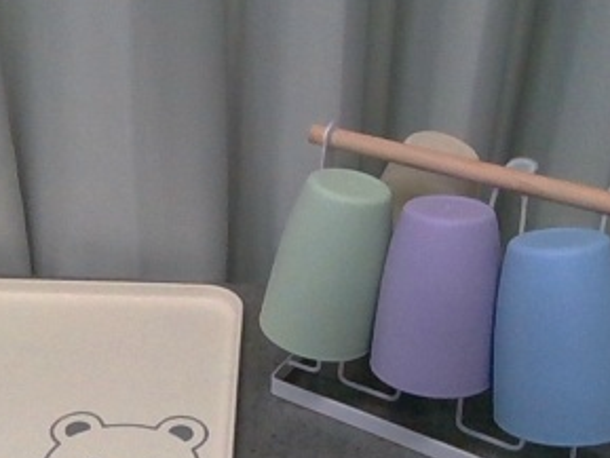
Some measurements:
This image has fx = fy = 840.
(1) What's the z-distance of point (368, 157) from the camera in centimetres?
Solution: Looking through the camera, point (368, 157) is about 59.1 centimeters away.
(2) What's the camera depth reading for the cup rack seen at (513, 176) in centimetres? If something is missing from the image, reply None.
Solution: From where the picture was taken, the cup rack seen at (513, 176) is about 52.6 centimeters away.
